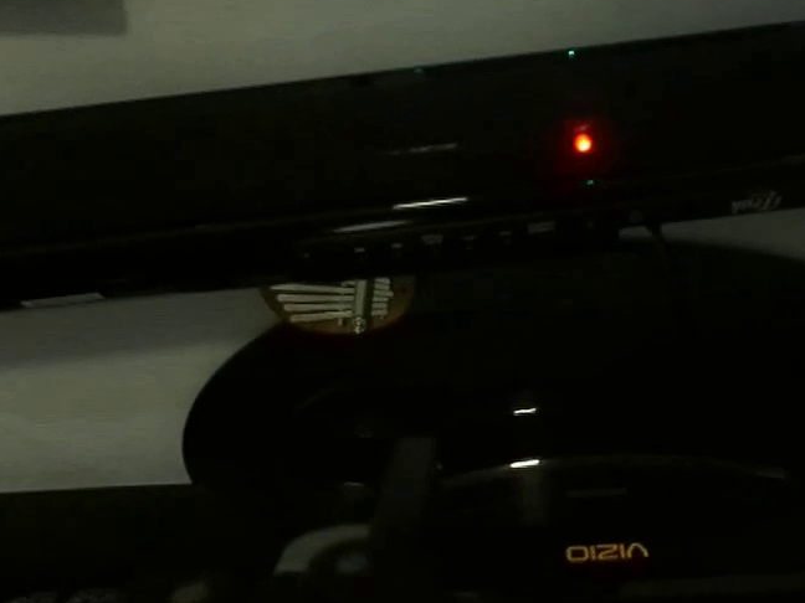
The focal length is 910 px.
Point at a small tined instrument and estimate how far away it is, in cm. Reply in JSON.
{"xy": [345, 304], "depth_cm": 40.2}
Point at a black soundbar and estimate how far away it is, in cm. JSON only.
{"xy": [214, 170], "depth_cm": 32.9}
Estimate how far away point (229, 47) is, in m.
0.363
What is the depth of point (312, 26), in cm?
35.9
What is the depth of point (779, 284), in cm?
41.3
